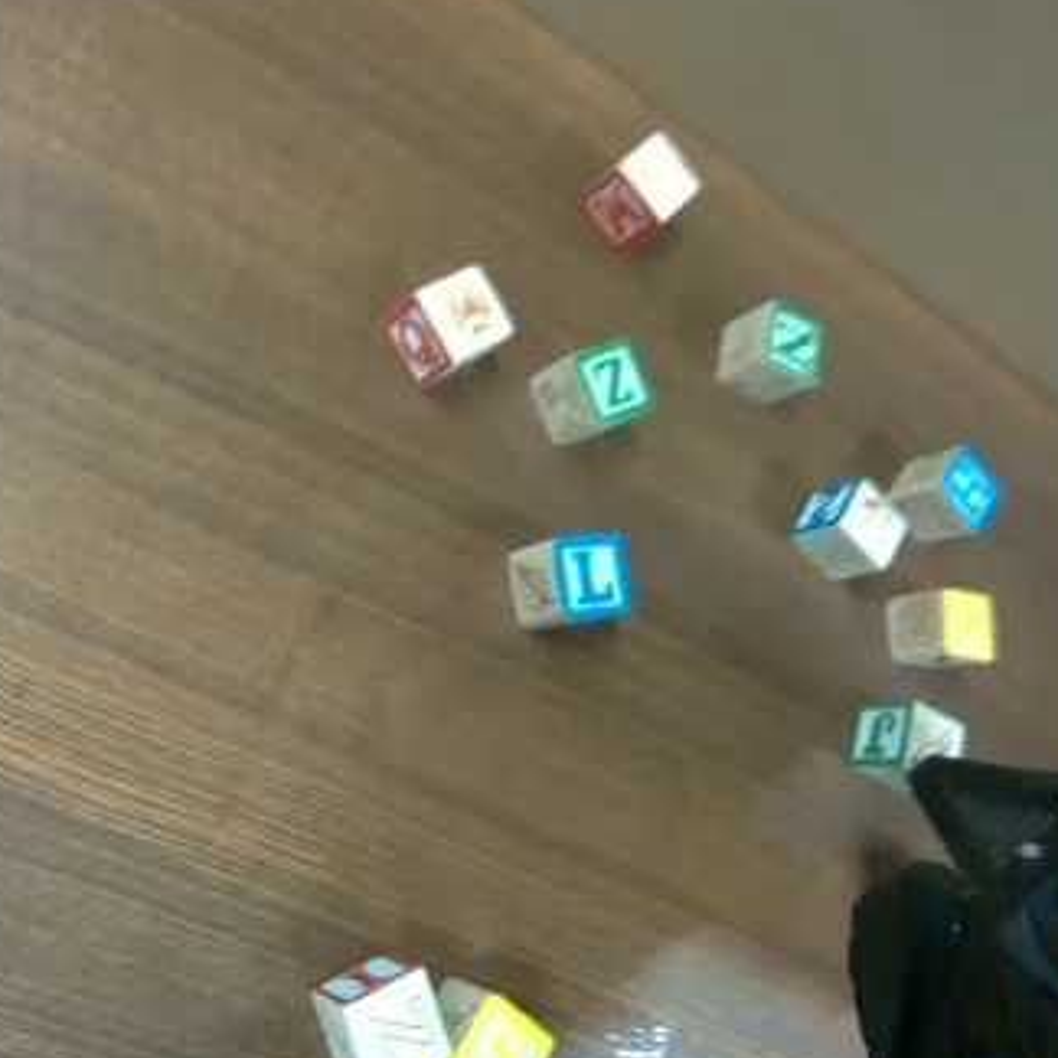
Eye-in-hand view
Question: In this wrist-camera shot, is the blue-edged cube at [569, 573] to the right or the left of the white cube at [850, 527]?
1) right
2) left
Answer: 2)

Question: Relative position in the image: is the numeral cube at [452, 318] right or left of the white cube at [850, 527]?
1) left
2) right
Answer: 1)

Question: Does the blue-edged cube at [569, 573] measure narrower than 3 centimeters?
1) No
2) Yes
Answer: 1)

